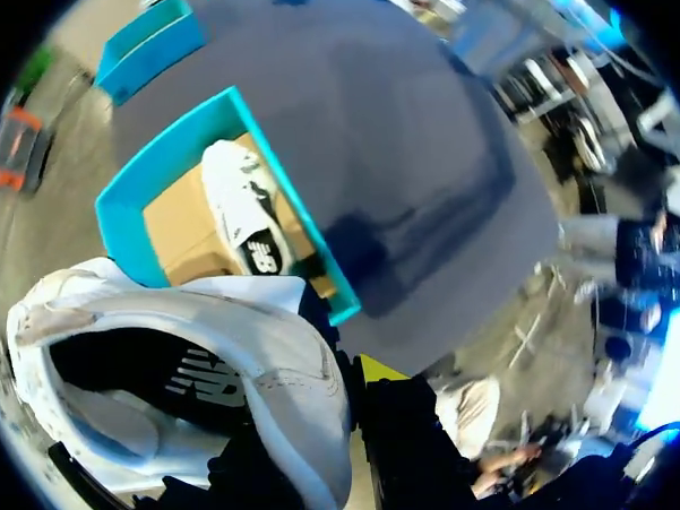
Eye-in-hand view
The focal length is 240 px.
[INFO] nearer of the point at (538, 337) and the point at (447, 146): the point at (447, 146)
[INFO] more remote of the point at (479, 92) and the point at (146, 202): the point at (479, 92)
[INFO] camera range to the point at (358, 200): 0.427 m
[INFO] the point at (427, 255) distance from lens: 0.441 m
